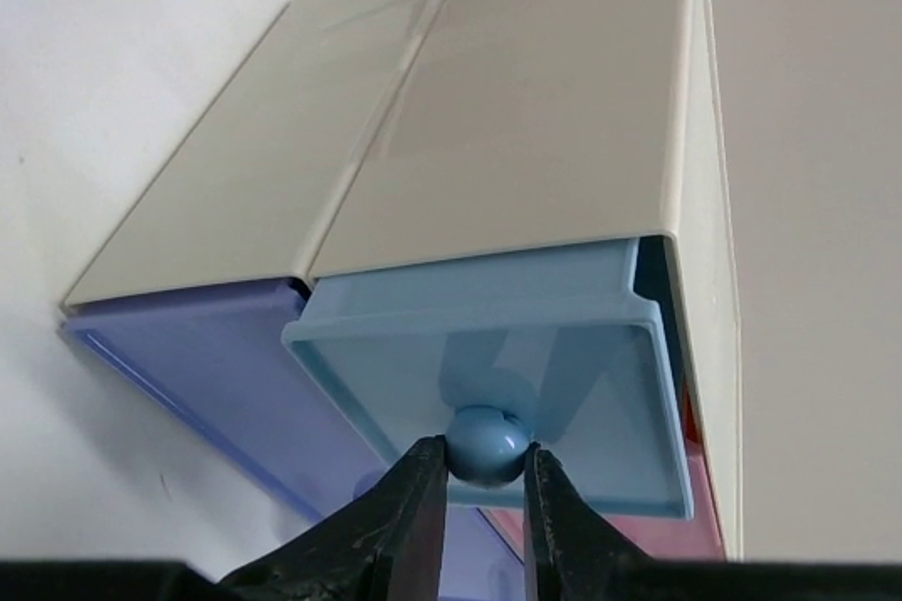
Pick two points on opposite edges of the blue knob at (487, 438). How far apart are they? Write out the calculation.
Actual span ≈ 1.7 cm
Edges: (474, 484), (497, 409)
Apparent span = √((497 - 474)² + (484 - 409)²) = 78 px
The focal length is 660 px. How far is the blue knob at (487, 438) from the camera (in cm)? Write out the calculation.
Distance = focal length · actual span / apparent span = 660 · 1.7 / 78 = 14.4 cm
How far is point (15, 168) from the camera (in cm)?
16.6
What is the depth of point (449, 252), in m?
0.136
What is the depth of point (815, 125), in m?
0.515
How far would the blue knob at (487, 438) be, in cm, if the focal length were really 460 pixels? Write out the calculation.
Distance = focal length · actual span / apparent span = 460 · 1.7 / 78 = 10.0 cm
